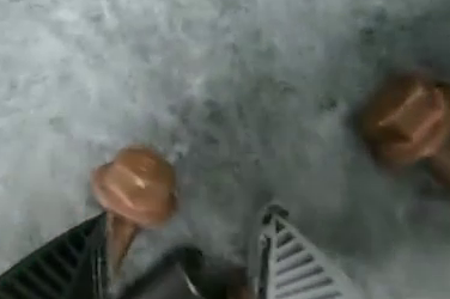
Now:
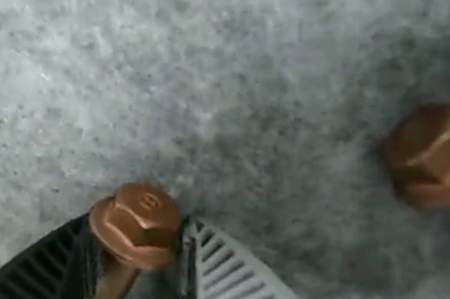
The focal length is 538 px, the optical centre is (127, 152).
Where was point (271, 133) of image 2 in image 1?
[260, 101]
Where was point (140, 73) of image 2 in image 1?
[142, 44]
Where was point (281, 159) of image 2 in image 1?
[271, 126]
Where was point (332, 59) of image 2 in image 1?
[314, 32]
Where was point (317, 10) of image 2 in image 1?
out of view
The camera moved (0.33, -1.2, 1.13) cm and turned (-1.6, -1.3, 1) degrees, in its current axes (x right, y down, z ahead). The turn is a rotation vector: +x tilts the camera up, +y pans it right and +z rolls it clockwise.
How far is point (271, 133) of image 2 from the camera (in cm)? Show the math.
In image 1: (260, 101)
Lens distortion: small
Without the rotation = (260, 101) rotated by (1.6, 1.3, -1) degrees = (272, 83)
Parallax in y = 83 - 133 = -50 px
Pixels from centre = 83 - 152 = -69 px
Depth = (focal length * move down - pixels from centre * move ahead) / parallax = (538 * (-1.2) - (-69) * 1.13) / (-50) = (-645.6 - (-77.97)) / (-50) = -567.63 / (-50) = 11.4 cm
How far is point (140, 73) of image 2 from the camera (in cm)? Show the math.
In image 1: (142, 44)
Lens distortion: small
Without the rotation = (142, 44) rotated by (1.6, 1.3, -1) degrees = (152, 28)
Parallax in y = 28 - 73 = -45 px
Pixels from centre = 28 - 152 = -124 px
Depth = (focal length * move down - pixels from centre * move ahead) / parallax = (538 * (-1.2) - (-124) * 1.13) / (-45) = (-645.6 - (-140.12)) / (-45) = -505.48 / (-45) = 11.2 cm
